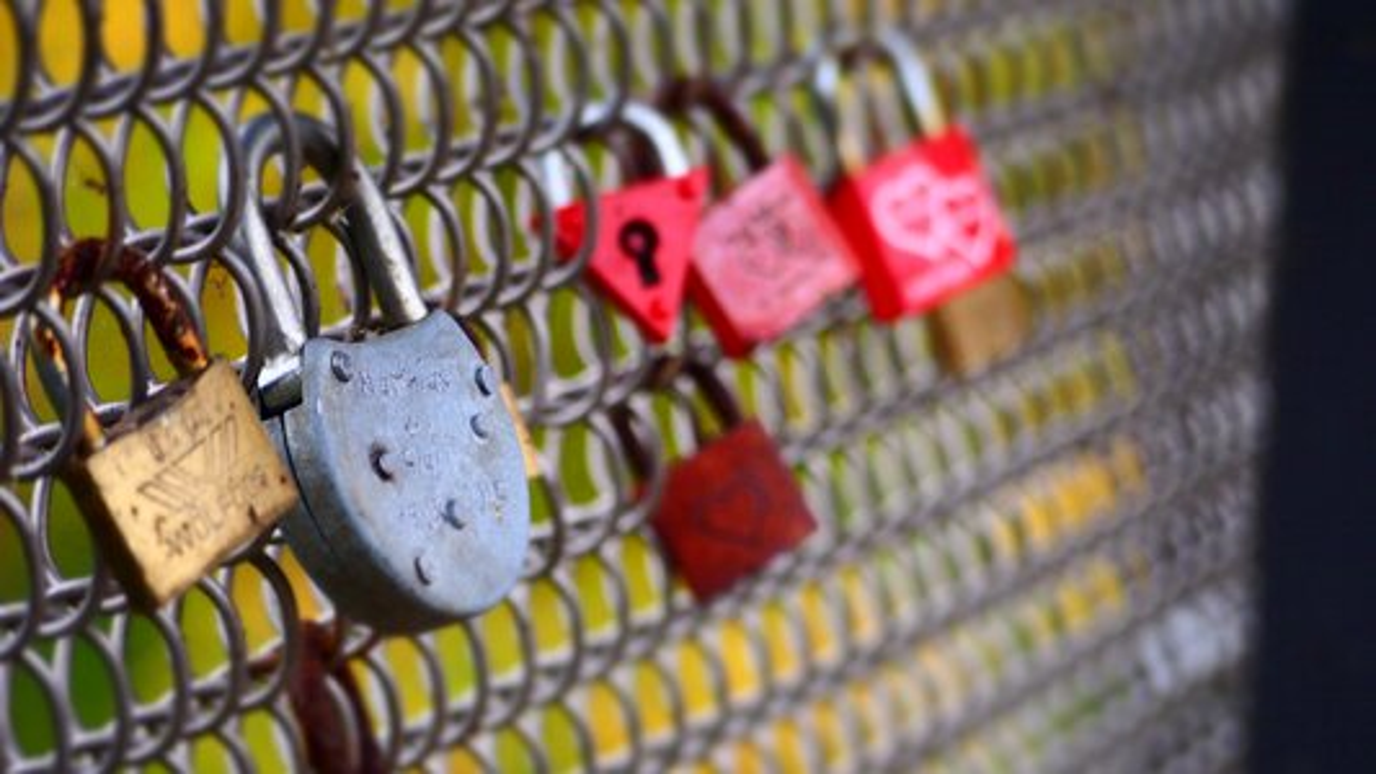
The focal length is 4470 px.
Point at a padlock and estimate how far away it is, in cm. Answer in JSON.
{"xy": [388, 426], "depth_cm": 79.3}
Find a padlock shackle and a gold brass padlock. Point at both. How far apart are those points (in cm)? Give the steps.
Padlock shackle: at (357, 243), depth ≈ 84.4 cm
Gold brass padlock: at (166, 447), depth ≈ 77.3 cm
Offset across the image ≈ 4.7 cm
Depth offset = 84.4 - 77.3 = 7.1 cm
Straight-line distance = √(offset across the image² + depth offset²) = √(4.7² + 7.1²) = 8.5 cm
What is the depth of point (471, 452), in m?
0.802
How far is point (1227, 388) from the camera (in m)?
1.399
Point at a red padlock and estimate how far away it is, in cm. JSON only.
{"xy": [917, 202], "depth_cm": 104.8}
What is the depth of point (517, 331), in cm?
96.5
